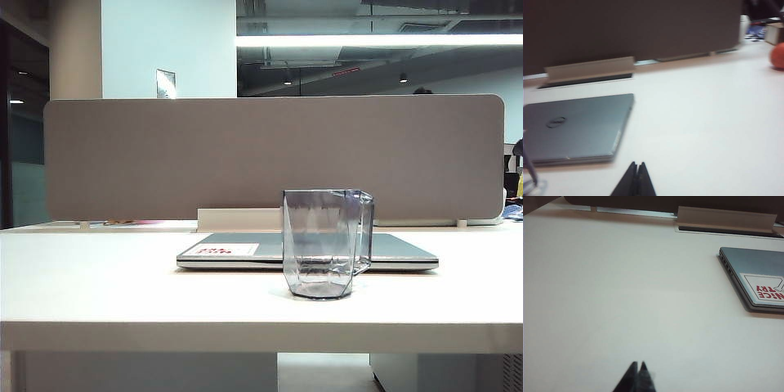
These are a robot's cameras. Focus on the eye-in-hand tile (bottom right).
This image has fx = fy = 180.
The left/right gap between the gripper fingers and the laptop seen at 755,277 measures 20 centimetres right.
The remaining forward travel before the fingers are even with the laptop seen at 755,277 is 28 centimetres.
